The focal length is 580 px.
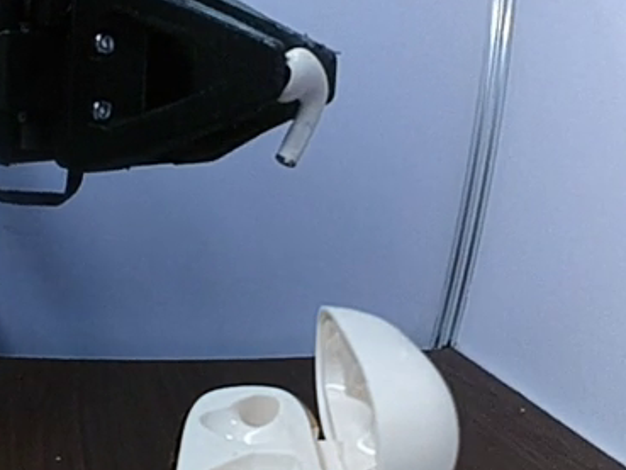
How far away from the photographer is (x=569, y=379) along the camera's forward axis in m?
0.715

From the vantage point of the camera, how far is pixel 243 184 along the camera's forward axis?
73.9 cm

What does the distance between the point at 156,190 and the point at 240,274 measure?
0.161m

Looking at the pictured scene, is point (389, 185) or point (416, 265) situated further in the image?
point (416, 265)

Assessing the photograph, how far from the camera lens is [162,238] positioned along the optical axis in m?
0.708

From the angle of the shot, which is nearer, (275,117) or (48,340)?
(275,117)

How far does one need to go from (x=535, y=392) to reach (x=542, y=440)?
0.457ft

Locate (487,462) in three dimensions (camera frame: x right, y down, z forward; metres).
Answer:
(0.194, 0.244, 0.576)

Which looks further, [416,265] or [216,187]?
[416,265]

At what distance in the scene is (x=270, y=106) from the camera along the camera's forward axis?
5.84 inches

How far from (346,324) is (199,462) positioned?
0.031 meters

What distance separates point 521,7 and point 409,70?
8.85 inches

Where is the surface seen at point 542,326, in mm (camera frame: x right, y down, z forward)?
(327, 129, 771)

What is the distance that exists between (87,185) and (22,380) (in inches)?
9.60

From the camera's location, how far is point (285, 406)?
95 mm

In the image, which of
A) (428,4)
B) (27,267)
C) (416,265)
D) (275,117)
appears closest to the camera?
(275,117)

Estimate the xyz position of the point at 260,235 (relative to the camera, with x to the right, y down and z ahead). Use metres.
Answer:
(-0.070, 0.000, 0.764)

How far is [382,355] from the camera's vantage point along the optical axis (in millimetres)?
82

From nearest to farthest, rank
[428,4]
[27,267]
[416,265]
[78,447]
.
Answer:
1. [78,447]
2. [27,267]
3. [428,4]
4. [416,265]

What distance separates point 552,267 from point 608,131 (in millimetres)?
202

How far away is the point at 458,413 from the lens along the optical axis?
68.5 cm

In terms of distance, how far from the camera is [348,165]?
0.798m

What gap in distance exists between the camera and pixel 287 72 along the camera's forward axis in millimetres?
142
